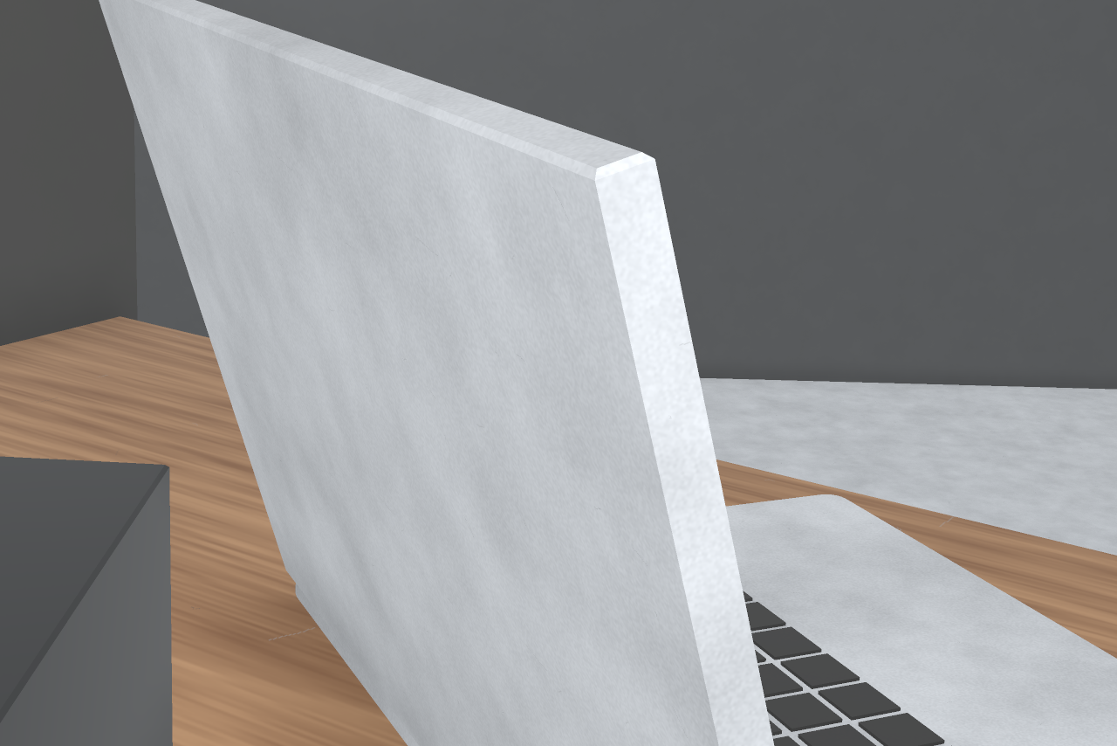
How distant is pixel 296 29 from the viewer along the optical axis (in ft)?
9.610

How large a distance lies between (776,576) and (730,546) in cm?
32.9

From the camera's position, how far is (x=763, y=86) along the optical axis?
303.3cm

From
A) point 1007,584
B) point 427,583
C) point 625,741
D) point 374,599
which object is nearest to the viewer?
point 625,741

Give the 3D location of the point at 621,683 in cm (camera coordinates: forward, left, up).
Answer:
(25.0, -1.0, -4.7)

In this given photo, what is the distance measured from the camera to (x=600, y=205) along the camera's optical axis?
0.627ft

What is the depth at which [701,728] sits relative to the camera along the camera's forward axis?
0.225 meters

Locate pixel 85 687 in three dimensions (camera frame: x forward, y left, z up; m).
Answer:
(0.329, 0.094, -0.062)

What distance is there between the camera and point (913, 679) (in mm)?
470

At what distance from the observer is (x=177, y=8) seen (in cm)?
37.4

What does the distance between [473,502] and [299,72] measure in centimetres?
8.1

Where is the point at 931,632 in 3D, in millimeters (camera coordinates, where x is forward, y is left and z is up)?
(501, -112, -78)

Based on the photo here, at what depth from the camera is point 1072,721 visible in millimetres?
450

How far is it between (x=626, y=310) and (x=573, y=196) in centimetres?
1.5

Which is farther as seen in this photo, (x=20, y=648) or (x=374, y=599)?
(x=374, y=599)

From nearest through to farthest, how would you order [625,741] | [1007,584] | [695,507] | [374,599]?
[695,507] < [625,741] < [374,599] < [1007,584]

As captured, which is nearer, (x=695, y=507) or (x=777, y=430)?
(x=695, y=507)

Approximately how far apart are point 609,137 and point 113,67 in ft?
7.423

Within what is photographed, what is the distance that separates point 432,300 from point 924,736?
0.755 feet

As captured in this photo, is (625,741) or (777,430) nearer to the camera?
(625,741)

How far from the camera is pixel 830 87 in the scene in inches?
119.88

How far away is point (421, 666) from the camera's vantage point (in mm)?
386

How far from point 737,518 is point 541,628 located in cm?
31.2
